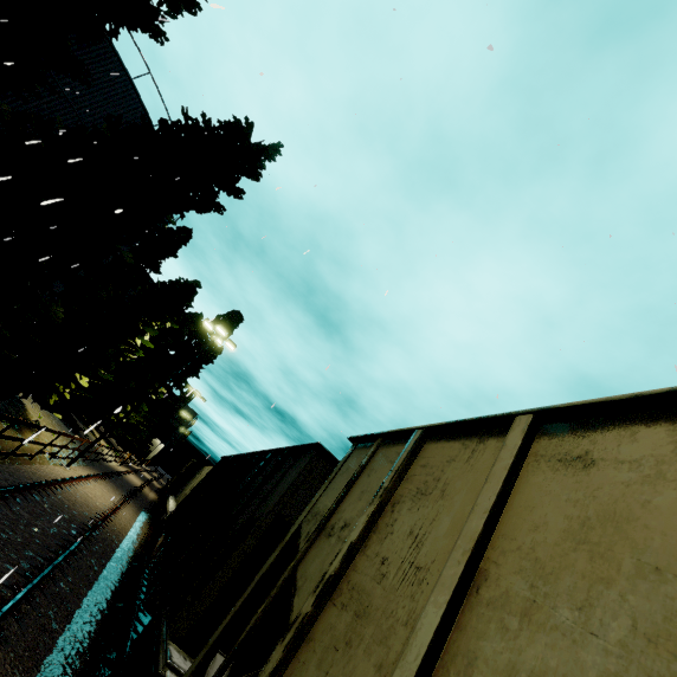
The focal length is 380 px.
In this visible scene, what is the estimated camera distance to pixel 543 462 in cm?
204

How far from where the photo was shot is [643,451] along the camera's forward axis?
1.63 metres

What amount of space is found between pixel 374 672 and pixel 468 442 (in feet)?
4.90

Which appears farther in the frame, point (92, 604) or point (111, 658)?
point (92, 604)

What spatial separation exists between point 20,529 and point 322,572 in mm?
9158

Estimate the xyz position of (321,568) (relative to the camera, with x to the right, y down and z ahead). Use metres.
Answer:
(-0.13, 1.84, 3.01)

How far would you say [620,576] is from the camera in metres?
1.33

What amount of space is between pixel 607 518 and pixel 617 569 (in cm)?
22

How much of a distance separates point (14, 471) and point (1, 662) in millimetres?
9111

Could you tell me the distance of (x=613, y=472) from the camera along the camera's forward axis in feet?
5.45

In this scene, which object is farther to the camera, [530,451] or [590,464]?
[530,451]

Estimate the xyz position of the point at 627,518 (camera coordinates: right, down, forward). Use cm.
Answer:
(116, 73, 146)

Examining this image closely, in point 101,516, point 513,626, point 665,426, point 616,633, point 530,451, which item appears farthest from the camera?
point 101,516

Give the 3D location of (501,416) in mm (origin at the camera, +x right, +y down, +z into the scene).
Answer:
(1110, 531, 2517)

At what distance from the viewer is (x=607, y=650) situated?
1199 millimetres

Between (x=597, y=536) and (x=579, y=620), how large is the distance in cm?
33

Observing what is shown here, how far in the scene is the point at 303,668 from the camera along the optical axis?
2280 millimetres

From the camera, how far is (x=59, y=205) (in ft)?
35.8

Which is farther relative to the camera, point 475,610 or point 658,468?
point 475,610

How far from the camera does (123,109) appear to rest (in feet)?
61.1

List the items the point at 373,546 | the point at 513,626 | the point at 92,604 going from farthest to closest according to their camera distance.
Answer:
the point at 92,604
the point at 373,546
the point at 513,626

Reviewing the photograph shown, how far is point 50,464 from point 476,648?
20.8 meters

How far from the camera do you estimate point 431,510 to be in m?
2.48
